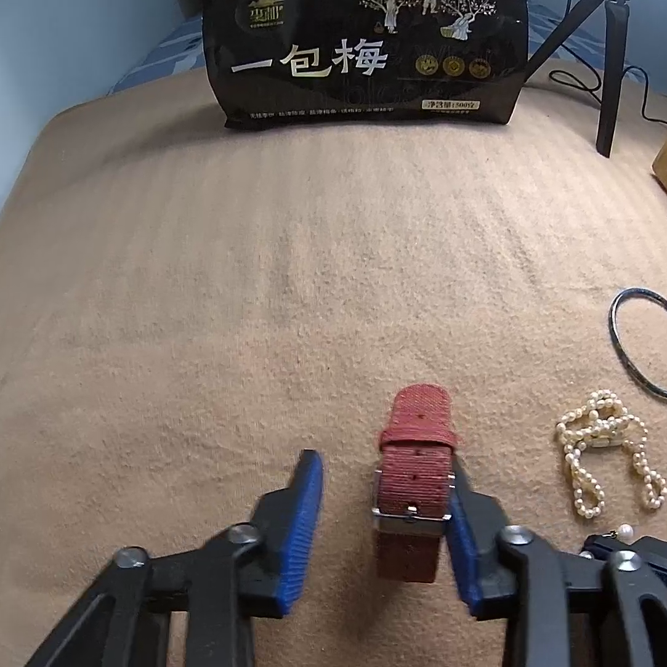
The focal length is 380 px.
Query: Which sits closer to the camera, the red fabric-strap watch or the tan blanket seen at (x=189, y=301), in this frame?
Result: The red fabric-strap watch.
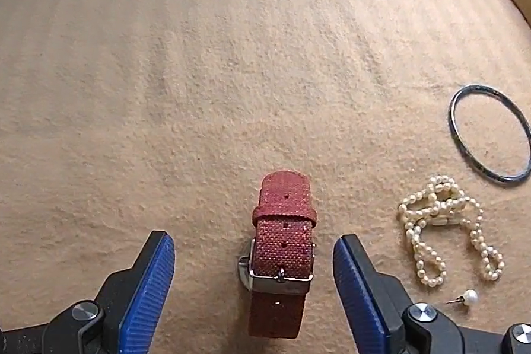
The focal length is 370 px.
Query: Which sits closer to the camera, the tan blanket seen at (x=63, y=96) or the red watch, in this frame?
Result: The red watch.
